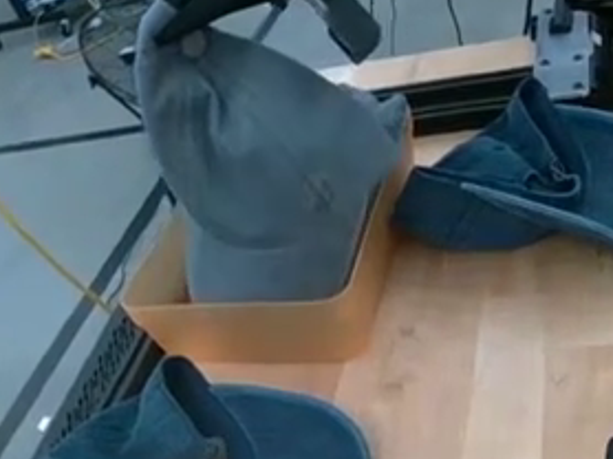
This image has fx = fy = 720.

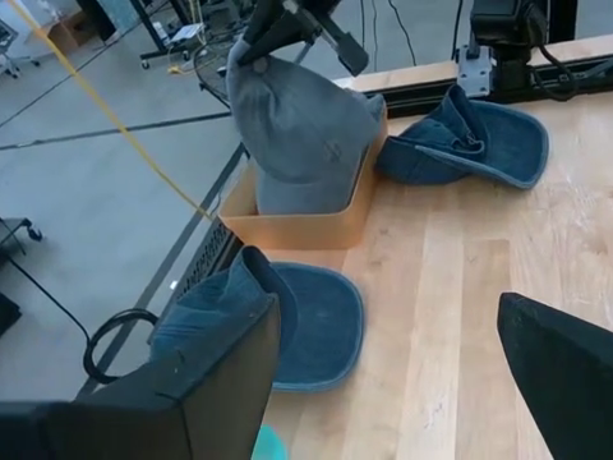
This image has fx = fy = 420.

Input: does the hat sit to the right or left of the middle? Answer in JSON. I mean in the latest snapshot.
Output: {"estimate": "right"}
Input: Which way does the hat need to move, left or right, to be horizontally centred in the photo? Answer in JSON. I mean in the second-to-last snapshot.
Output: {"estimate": "left"}
